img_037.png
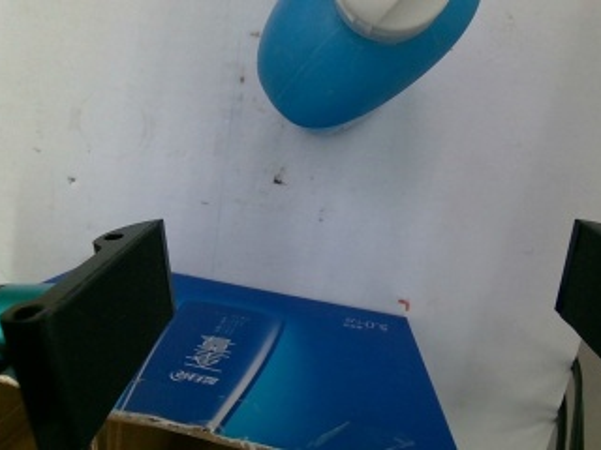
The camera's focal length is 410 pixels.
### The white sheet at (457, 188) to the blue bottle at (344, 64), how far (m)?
0.198

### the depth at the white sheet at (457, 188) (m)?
0.294

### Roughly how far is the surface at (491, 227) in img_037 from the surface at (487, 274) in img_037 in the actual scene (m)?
0.037

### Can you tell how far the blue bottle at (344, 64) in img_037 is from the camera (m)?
0.126

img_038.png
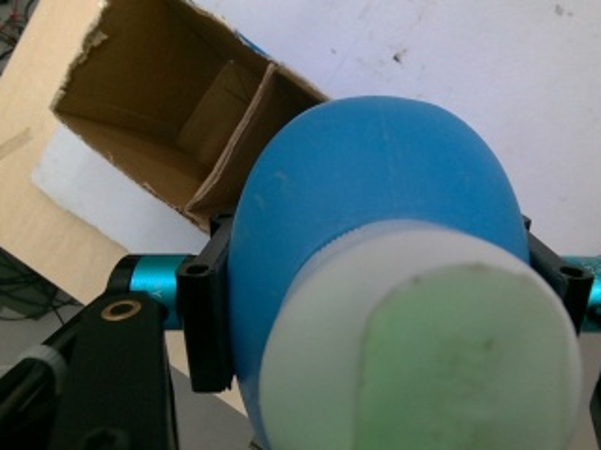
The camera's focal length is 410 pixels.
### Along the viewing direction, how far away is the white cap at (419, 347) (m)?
0.052

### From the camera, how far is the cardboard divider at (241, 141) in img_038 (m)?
0.231

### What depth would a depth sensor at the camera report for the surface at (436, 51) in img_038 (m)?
0.358

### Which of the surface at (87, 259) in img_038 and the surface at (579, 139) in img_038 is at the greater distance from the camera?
surface at (87, 259) in img_038

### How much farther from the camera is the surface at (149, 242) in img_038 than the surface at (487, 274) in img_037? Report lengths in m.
0.115

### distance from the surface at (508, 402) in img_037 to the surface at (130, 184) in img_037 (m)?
0.346

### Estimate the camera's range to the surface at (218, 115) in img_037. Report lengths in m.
0.299

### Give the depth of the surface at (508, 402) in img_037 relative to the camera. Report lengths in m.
0.322

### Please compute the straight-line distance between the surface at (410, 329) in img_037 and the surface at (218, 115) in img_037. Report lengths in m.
0.209

